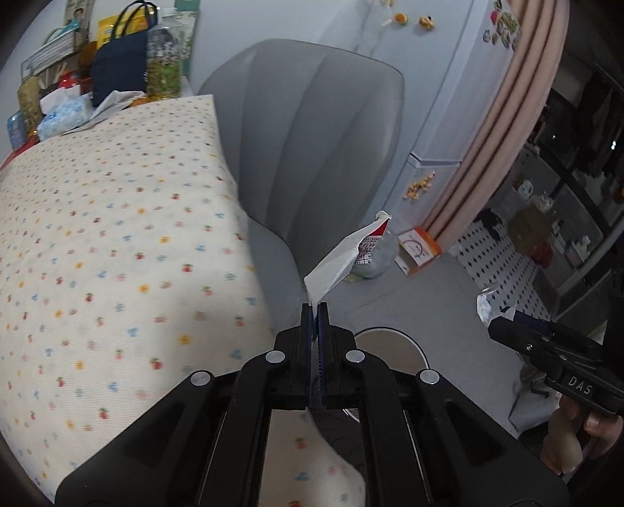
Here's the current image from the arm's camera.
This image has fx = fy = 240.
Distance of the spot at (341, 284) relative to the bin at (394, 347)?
0.541m.
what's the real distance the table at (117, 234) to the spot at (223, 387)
0.177m.
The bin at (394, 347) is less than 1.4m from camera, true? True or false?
True.
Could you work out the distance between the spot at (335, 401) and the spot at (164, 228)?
0.185m.
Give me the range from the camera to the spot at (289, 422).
0.114m.
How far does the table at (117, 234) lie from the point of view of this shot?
0.159m.
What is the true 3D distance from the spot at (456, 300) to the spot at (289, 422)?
1.361m.
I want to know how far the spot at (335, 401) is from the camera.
0.064m.
